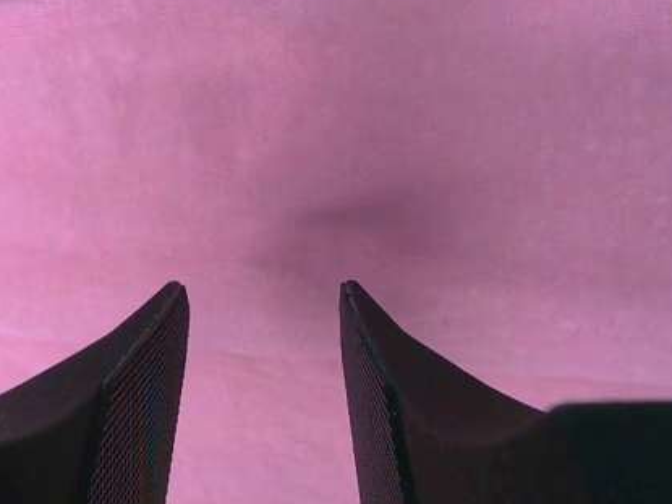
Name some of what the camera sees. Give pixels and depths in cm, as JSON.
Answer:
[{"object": "flat pink cloth", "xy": [412, 111], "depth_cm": 15.4}]

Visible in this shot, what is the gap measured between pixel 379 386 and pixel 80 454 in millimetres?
40

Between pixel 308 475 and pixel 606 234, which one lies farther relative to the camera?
pixel 308 475

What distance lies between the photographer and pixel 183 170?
0.173 meters

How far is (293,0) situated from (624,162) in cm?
8.5

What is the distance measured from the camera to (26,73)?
0.556 ft

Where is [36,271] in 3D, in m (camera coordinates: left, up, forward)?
(0.098, -0.006, 0.202)

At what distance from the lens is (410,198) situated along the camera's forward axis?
164mm

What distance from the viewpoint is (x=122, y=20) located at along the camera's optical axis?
0.157 metres

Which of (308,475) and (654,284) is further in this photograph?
(308,475)

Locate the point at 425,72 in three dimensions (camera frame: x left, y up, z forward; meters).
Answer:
(-0.021, 0.042, 0.149)

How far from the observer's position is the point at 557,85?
0.144 meters

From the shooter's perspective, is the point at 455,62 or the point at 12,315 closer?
the point at 455,62

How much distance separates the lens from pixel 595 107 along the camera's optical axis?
0.477ft

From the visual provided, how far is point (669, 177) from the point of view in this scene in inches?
5.88

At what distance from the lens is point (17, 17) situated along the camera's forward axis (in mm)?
162

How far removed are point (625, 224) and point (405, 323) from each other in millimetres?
62

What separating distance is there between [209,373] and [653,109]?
0.146 m
